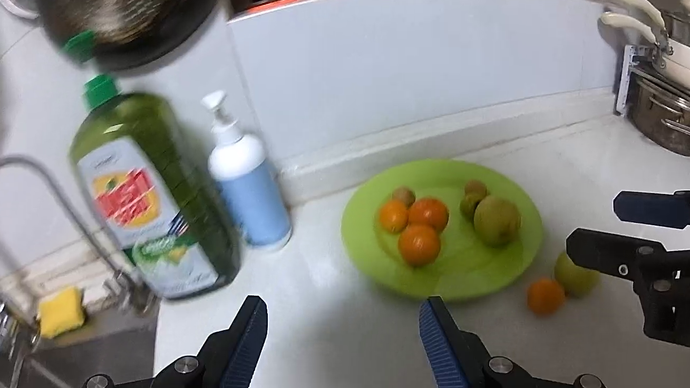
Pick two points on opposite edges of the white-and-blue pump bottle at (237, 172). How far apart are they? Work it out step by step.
Actual span ≈ 5.5 cm
Endpoints: (217, 182), (268, 160)
Span in pixels = √((268 - 217)² + (182 - 160)²) = 56 px
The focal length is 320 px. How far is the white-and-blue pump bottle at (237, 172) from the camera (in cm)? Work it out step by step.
Distance = focal length · actual span / span in pixels = 320 · 5.5 / 56 = 31.4 cm
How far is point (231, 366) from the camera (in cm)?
7.7
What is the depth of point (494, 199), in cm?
29.7
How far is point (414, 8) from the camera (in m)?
0.326
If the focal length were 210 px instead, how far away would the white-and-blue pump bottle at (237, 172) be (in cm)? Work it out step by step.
Distance = focal length · actual span / span in pixels = 210 · 5.5 / 56 = 20.6 cm
